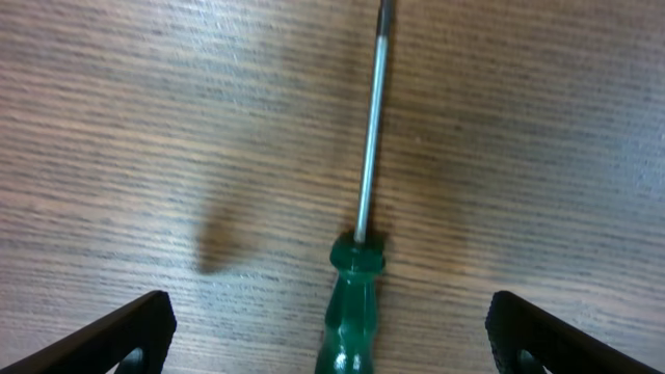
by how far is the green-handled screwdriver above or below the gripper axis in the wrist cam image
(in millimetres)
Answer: up 16 millimetres
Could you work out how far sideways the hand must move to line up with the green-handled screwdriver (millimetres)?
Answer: right 7 millimetres
